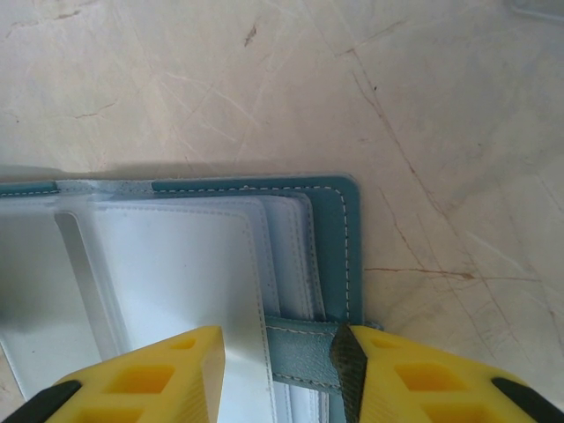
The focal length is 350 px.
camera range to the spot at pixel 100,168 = 11.1 centimeters
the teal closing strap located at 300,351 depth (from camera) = 9.4 centimeters
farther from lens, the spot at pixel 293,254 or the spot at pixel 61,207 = the spot at pixel 61,207
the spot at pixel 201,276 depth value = 9.6 centimeters
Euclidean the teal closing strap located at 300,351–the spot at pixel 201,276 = 3.4 centimeters
